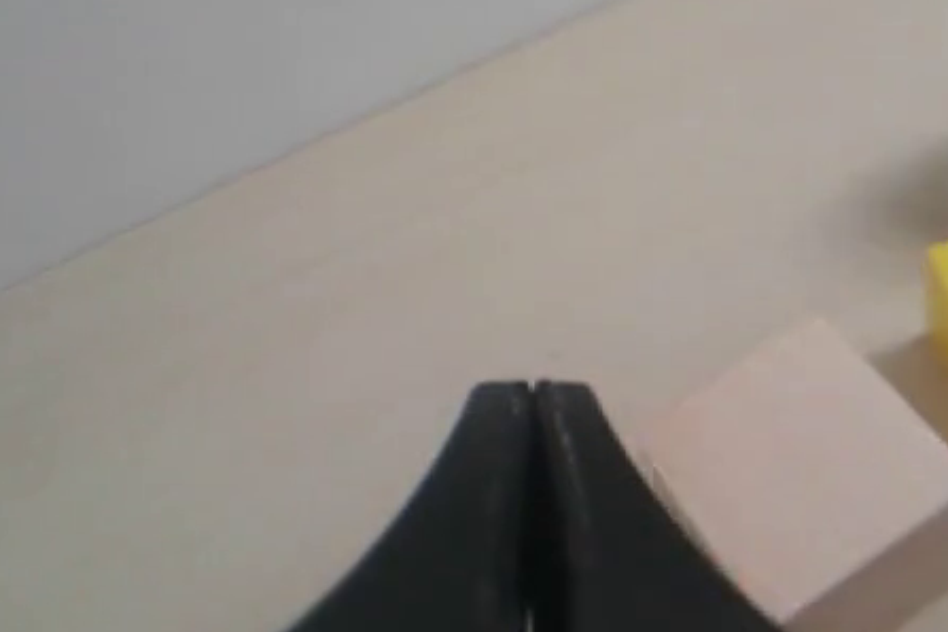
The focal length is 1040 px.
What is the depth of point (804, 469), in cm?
34.0
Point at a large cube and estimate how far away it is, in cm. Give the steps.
Location: (800, 471)
Endpoints: (720, 382), (923, 604)
Size in pixels = √((923 - 720)² + (604 - 382)²) = 301 px
Actual size ≈ 10.2 cm
Depth = focal length · actual size / size in pixels = 1040 · 10.2 / 301 = 35.2 cm
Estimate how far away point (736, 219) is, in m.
0.518
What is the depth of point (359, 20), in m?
0.611
